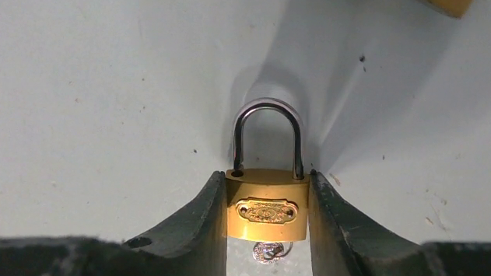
How wide is the padlock where the fingers would close on it? Answer: about 3.2 cm
Tell me the distance between the camera and the padlock. Answer: about 13.9 cm
Next: overall length of the padlock. Answer: about 6.2 cm
